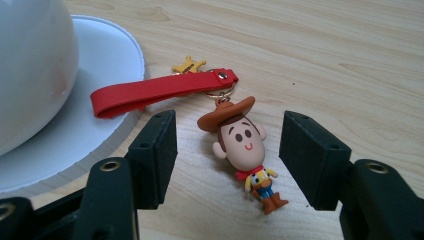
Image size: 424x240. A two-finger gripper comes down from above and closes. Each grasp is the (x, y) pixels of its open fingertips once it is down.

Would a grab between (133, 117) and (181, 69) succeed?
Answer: No

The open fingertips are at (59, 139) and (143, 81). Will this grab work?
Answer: No

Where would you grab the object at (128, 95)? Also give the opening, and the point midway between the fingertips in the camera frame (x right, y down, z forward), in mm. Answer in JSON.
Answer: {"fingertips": [[139, 77], [154, 116]], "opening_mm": 38, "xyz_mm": [-45, -18, 153]}

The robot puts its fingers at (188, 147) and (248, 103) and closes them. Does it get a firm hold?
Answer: Yes

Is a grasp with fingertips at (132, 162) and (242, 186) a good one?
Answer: No

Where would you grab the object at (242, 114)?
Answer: [[207, 198], [269, 105]]

